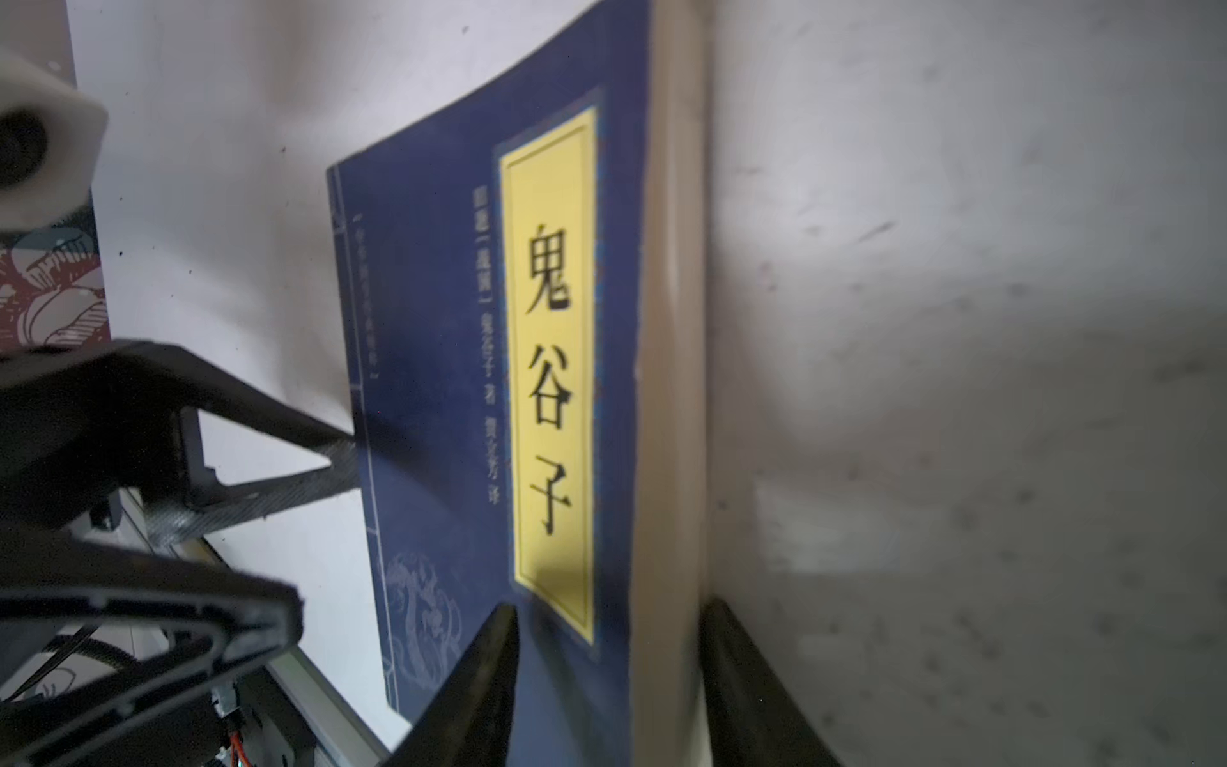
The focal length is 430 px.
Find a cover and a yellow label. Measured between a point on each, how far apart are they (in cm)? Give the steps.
Cover: pixel (487, 211), depth ≈ 9.7 cm
Yellow label: pixel (547, 171), depth ≈ 8.4 cm
Difference in the image plane ≈ 1.6 cm
Depth difference = 9.7 - 8.4 = 1.3 cm
Distance = √(difference in the image plane² + depth difference²) = √(1.6² + 1.3²) = 2.1 cm
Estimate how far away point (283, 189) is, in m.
0.170
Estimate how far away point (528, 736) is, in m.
0.112
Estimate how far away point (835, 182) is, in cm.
7.3
